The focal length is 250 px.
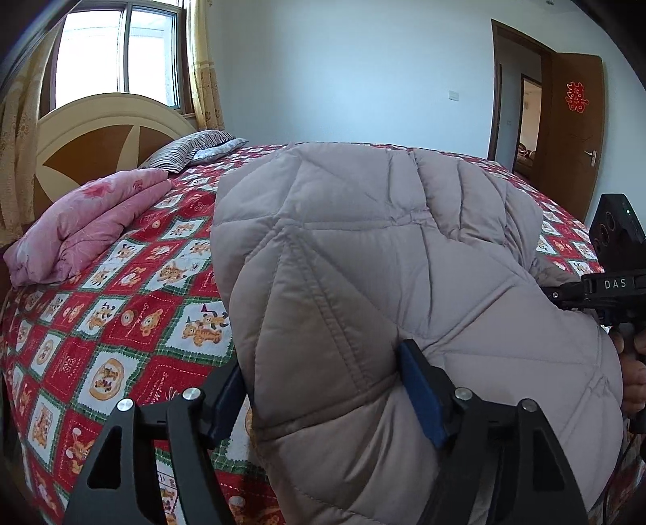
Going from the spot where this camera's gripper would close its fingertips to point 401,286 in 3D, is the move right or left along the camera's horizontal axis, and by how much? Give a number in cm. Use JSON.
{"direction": "right", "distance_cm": 3.9}

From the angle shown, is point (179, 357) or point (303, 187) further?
point (179, 357)

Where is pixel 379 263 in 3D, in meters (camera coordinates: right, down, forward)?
(0.028, -0.007, 0.125)

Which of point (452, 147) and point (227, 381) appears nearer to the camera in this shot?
point (227, 381)

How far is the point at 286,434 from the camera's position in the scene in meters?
0.086

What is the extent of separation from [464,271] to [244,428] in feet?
0.606

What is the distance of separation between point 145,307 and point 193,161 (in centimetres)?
99.9

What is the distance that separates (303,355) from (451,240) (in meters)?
0.117

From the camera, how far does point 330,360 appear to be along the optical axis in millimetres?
93

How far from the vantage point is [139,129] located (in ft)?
2.783

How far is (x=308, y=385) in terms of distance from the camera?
0.089m

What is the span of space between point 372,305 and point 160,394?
20.1 centimetres

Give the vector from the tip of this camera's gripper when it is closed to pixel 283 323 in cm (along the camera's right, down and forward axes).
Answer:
(-1.6, -1.7, -3.7)

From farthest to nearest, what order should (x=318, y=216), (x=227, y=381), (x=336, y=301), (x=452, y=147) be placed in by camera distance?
(x=452, y=147)
(x=318, y=216)
(x=336, y=301)
(x=227, y=381)

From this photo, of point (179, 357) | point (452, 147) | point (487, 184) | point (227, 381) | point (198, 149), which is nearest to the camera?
point (227, 381)

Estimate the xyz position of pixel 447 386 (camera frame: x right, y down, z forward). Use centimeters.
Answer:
(4.2, 3.8, 7.4)

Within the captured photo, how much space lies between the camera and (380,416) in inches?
3.49

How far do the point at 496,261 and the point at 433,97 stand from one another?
91.19 inches

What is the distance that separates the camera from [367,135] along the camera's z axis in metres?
1.922

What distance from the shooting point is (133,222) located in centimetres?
48.8

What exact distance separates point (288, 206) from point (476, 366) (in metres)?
0.119

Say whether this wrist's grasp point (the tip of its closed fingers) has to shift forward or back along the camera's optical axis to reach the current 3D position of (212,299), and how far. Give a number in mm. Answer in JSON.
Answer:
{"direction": "forward", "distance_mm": 138}

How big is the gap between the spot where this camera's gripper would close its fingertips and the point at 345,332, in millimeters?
37

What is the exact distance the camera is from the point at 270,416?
8.5 centimetres

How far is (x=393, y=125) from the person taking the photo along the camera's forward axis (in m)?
1.835

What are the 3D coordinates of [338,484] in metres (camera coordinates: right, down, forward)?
(0.005, 0.082, 0.074)

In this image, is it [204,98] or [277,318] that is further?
[204,98]
